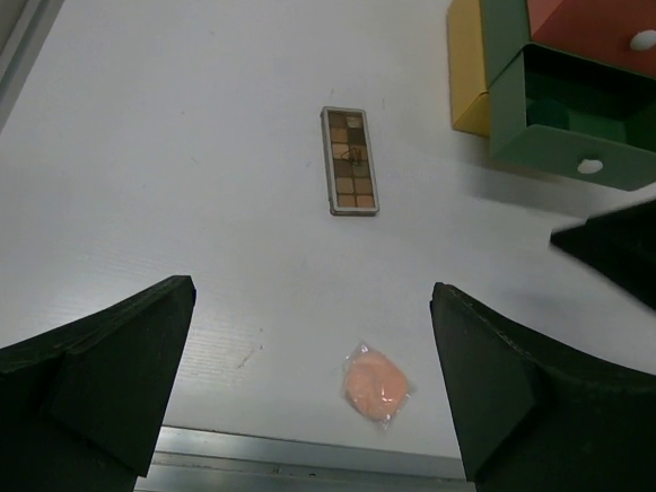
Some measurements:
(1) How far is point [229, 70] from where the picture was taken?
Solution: 49.3 cm.
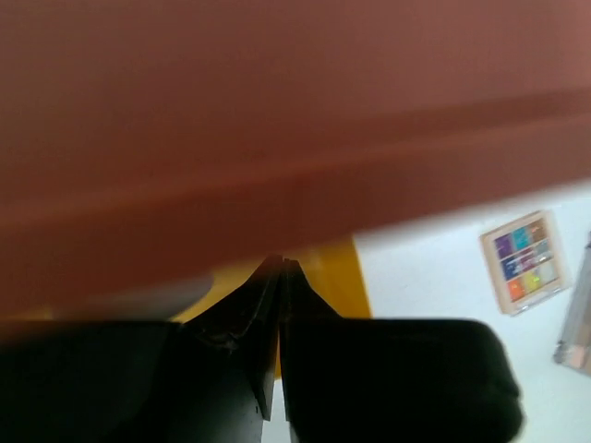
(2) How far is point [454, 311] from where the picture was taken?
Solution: 28.7 cm.
